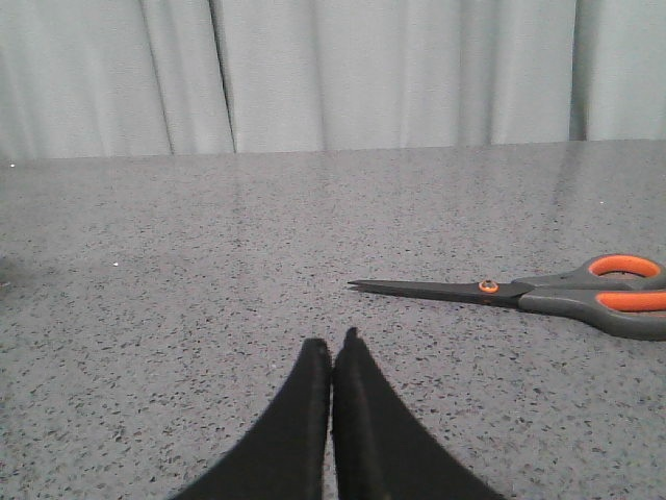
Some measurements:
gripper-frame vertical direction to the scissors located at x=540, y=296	Down
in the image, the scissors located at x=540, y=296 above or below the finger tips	Above
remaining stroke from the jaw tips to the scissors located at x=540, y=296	15.3 cm
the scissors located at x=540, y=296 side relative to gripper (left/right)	Right
